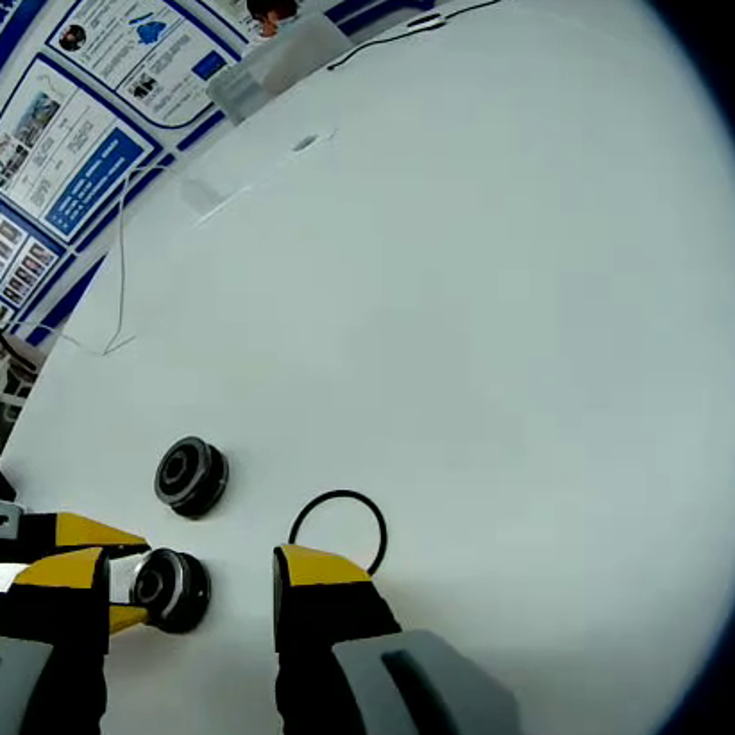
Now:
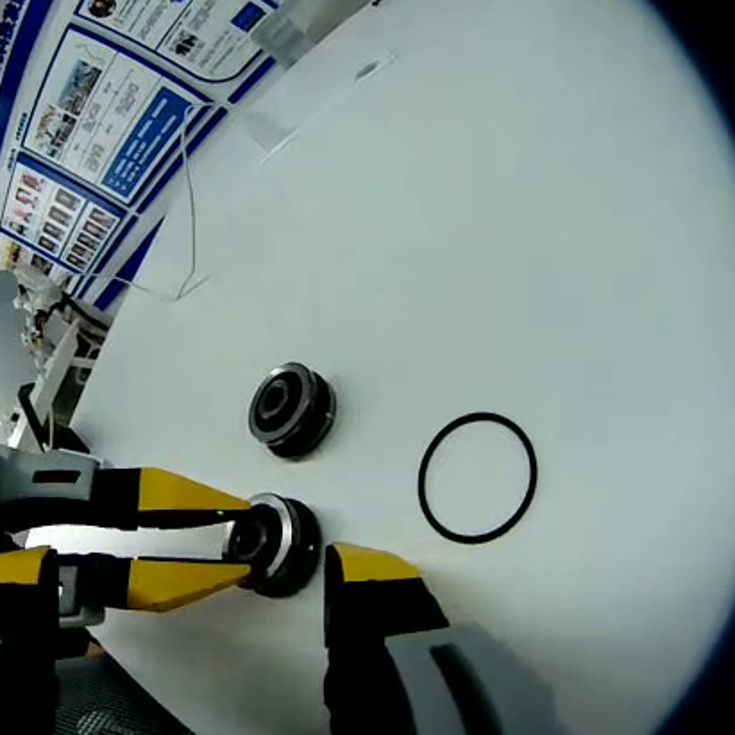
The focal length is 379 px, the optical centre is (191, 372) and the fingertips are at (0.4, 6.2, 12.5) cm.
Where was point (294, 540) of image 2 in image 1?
[185, 588]
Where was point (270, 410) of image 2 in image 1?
[172, 477]
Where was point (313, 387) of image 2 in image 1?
[208, 459]
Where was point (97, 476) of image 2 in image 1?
[22, 520]
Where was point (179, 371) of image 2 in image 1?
[99, 427]
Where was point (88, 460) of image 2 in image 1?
[14, 507]
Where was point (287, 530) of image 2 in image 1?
[179, 579]
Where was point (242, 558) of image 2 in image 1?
[143, 601]
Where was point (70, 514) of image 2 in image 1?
out of view
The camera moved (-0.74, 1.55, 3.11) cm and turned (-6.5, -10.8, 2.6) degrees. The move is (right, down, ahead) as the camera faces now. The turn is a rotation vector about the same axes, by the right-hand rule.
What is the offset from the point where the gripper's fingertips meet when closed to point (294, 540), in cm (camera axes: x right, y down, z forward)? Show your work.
Same point in image 1: (185, 588)
Lens distortion: too large to triangulate
Depth ≈ 13.0 cm
Right of the camera ≈ 3.9 cm
Down from the camera ≈ 6.4 cm
Offset = (right, down, depth) − fingertips = (3.9, 6.4, 13.0) − (0.4, 6.2, 12.5) = (3.5, 0.2, 0.5) cm
Is that point where the fingertips would close? maybe
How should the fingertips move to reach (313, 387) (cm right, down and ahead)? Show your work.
Same point in image 1: (208, 459)
Lens distortion: too large to triangulate
Depth ≈ 16.3 cm
Right of the camera ≈ 5.5 cm
Down from the camera ≈ 0.6 cm
Offset = (right, down, depth) − fingertips = (5.5, 0.6, 16.3) − (0.4, 6.2, 12.5) = (5.1, -5.6, 3.8) cm
Is that point where the fingertips would close? no
